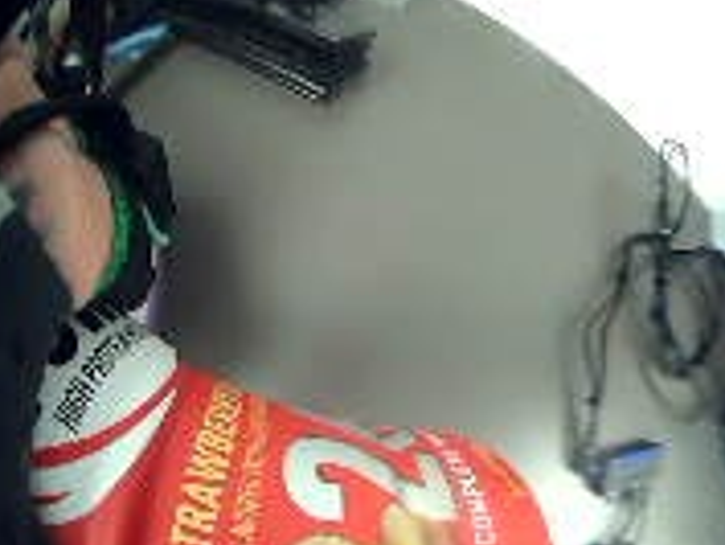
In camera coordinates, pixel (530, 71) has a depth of 28.4cm.
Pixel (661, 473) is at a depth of 19.2cm.
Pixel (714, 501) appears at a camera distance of 17.2cm.
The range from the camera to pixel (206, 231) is 21.9cm.
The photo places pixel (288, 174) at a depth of 23.2cm.
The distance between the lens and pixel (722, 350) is 22.7cm.
